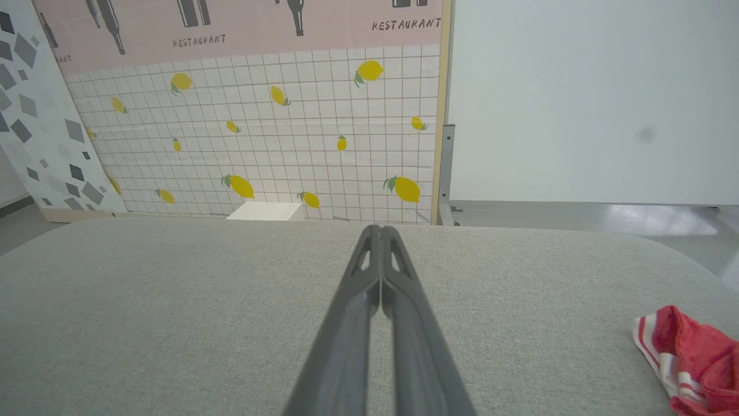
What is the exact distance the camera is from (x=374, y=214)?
102.2 centimetres

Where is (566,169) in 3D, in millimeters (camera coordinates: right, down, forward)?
(731, -140, 1036)

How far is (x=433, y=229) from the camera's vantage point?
17.23 inches

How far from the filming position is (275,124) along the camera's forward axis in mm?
916

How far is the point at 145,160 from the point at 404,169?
0.977 m

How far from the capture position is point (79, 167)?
113.5cm

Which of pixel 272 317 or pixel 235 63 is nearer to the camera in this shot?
pixel 272 317

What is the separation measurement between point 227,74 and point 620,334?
3.416 ft

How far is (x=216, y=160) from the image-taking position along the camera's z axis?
1.014 meters

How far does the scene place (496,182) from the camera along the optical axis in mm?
1098

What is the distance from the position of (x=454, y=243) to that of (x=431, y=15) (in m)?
0.640

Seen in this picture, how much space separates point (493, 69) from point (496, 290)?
0.863 metres

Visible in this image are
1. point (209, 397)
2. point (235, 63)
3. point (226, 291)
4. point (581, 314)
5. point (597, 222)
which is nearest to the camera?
point (209, 397)

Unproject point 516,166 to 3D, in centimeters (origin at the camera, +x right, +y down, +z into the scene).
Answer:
(55.4, -15.0, 105.8)

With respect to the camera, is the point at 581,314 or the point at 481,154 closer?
the point at 581,314

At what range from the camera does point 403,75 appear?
79.8 cm

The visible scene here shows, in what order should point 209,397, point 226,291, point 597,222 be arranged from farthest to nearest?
1. point 597,222
2. point 226,291
3. point 209,397

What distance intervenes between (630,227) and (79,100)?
215.6 cm

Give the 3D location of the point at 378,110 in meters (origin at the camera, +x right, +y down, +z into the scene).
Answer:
(0.030, -0.290, 0.851)

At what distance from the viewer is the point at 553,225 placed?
1114 millimetres

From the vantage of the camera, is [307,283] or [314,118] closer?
[307,283]

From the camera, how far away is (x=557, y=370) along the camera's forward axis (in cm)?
22.0

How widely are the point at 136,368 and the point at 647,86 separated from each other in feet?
4.518
